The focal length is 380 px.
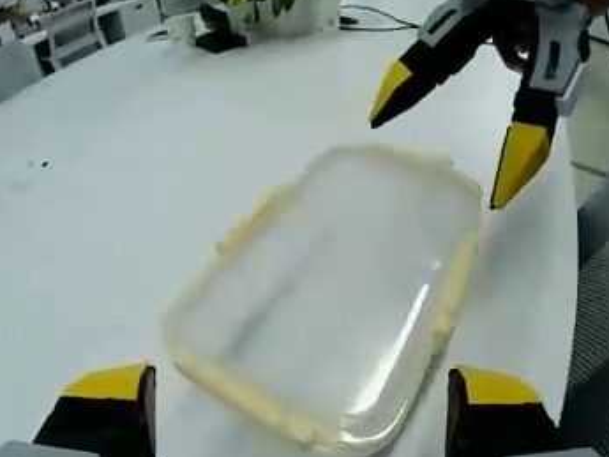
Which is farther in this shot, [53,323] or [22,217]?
[22,217]

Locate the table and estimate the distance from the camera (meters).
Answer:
(62, 221), 0.316 meters

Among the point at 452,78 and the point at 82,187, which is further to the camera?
the point at 452,78

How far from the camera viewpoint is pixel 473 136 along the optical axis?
1.224ft

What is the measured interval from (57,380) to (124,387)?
0.170 m

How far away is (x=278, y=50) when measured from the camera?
650 mm

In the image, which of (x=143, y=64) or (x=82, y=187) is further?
(x=143, y=64)

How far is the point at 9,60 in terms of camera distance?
0.739 metres

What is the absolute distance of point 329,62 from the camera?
1.877 feet

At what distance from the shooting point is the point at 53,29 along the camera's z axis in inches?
85.53

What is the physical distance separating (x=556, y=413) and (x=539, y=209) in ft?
0.608

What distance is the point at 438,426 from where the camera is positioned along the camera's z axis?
0.169 meters

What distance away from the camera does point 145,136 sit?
428 mm

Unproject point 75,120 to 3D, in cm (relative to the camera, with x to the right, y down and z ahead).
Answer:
(-37.6, -16.8, 50.9)

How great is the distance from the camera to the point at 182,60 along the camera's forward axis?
0.670 meters

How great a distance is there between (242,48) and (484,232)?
2.010 ft

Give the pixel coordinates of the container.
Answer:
(327, 292)

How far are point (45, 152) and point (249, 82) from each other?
327 millimetres

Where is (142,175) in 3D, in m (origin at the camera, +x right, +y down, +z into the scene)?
(-0.170, -0.053, 0.363)
